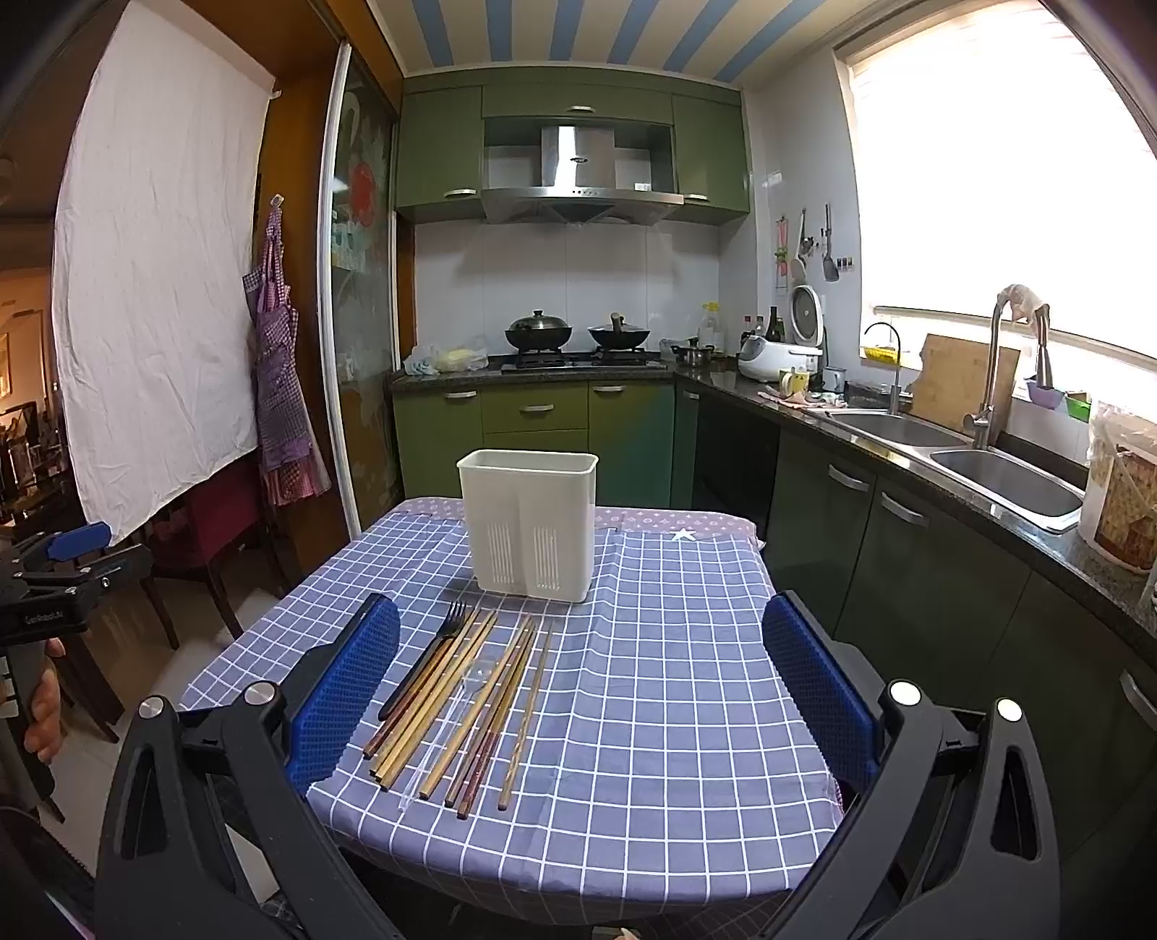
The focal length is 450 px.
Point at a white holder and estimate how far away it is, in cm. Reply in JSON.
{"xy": [529, 523], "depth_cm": 46.2}
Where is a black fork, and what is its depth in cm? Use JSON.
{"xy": [416, 664], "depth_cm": 38.3}
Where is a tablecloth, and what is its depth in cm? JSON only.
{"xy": [650, 724], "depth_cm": 32.3}
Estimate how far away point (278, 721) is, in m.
0.061
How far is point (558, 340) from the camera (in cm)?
204.1
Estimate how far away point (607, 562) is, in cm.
57.1
